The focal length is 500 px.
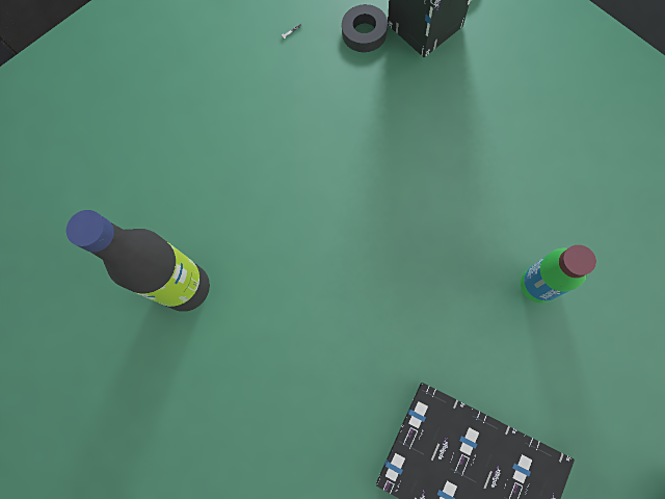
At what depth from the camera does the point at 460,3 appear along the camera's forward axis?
2.079ft

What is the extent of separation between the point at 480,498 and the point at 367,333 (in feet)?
0.67

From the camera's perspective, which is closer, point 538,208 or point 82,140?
point 538,208

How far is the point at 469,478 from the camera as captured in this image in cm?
52.0

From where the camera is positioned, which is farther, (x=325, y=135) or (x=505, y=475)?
(x=325, y=135)

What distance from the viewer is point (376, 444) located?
55.2 cm

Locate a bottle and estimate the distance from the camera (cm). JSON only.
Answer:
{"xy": [558, 273], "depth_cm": 49.7}

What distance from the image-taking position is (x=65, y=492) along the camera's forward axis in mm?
558

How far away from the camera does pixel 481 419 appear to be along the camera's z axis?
535mm

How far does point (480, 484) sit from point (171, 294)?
0.38 m

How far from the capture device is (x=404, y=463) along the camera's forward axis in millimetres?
528

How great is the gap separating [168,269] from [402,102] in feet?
1.23

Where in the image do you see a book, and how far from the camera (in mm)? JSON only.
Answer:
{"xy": [468, 455], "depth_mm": 526}

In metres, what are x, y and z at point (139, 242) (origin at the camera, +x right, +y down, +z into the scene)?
(-0.173, -0.006, 0.450)

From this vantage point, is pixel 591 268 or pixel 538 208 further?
pixel 538 208

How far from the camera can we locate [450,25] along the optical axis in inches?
26.02

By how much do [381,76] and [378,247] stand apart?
241mm

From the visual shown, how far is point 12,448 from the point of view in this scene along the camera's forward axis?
574 mm

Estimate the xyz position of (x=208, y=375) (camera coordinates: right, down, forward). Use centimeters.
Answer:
(-14.4, 14.7, 58.3)
